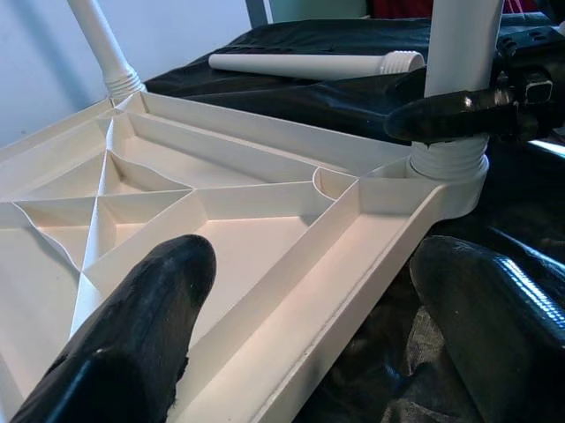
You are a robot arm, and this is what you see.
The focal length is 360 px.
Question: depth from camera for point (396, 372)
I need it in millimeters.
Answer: ~158 millimeters.

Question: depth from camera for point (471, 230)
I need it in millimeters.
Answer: ~216 millimeters.

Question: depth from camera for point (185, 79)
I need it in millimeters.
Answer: ~566 millimeters.

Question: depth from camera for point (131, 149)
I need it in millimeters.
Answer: ~413 millimeters.

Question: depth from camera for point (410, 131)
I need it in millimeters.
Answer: ~205 millimeters.

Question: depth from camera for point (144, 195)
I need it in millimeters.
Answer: ~271 millimeters.

